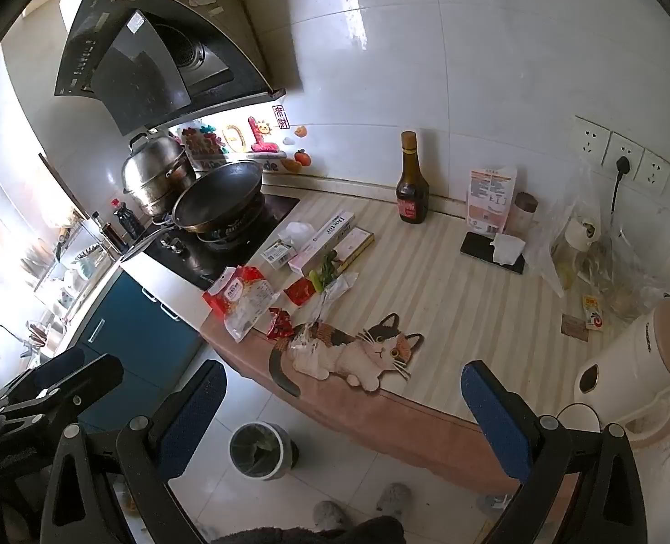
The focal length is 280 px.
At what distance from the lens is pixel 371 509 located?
2.718ft

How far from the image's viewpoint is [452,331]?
0.478m

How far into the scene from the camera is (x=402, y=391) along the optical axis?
0.435 meters

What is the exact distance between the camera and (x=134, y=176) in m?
0.763

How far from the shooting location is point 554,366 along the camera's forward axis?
0.374 m

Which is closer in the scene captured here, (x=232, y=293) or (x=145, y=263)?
(x=232, y=293)

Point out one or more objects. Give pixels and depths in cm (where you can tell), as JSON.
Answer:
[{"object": "crumpled tissue", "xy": [296, 230], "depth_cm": 72.5}, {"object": "crumpled clear wrapper", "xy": [332, 294]}, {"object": "small lined bin", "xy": [260, 448], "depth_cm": 96.3}, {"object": "flat cat-shaped mat", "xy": [346, 351], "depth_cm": 50.8}, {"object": "small red wrapper", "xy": [280, 326], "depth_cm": 55.6}, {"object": "counter", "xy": [437, 264], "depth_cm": 58.1}]

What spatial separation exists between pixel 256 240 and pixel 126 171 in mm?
605

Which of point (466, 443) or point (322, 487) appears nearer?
point (466, 443)

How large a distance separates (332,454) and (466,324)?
3.024ft

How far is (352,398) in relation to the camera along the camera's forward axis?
17.64 inches

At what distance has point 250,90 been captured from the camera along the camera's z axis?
553mm

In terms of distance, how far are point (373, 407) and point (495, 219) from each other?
18.86 inches

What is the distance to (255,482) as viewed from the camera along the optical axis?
0.986 meters

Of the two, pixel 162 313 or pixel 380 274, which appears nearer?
pixel 380 274

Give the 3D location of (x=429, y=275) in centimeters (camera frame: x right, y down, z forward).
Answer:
(20.1, 0.7, 56.9)

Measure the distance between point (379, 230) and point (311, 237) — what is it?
172 mm

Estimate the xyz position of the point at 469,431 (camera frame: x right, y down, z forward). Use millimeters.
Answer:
(218, 260, 360)
